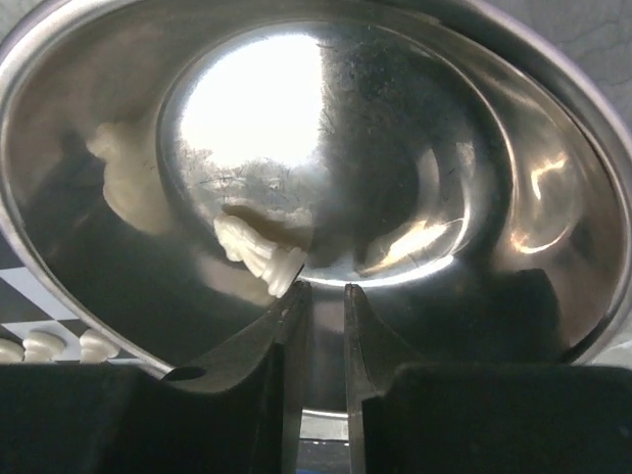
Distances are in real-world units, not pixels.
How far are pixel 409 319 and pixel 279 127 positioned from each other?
0.241 feet

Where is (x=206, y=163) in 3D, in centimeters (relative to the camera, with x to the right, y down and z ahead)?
(-3.1, -2.1, 12.8)

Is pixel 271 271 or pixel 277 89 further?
pixel 271 271

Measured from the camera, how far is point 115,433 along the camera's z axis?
3.2cm

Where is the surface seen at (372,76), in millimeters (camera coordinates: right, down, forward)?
(13, -36, 99)

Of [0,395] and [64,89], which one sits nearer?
[0,395]

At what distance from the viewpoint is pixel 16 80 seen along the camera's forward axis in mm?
74

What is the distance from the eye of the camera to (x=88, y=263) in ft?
0.403

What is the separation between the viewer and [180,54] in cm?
9.7

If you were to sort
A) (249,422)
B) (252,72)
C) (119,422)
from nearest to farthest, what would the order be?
1. (119,422)
2. (249,422)
3. (252,72)

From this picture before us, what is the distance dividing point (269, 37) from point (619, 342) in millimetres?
162

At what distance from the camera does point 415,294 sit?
0.143 metres

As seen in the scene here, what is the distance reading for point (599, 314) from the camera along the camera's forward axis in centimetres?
9.1

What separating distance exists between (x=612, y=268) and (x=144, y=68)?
104 mm

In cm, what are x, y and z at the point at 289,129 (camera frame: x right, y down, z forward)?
(-0.7, -2.8, 11.4)

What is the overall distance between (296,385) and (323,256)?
0.167 feet

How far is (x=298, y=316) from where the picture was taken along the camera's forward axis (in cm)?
11.2

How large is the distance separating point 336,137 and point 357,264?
48 mm

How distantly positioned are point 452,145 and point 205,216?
0.076 metres

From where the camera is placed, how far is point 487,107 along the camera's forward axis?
0.100 m

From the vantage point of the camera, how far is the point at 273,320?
106 millimetres

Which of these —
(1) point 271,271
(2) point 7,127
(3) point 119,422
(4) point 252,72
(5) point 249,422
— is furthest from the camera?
(1) point 271,271

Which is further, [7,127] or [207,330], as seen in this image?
[207,330]
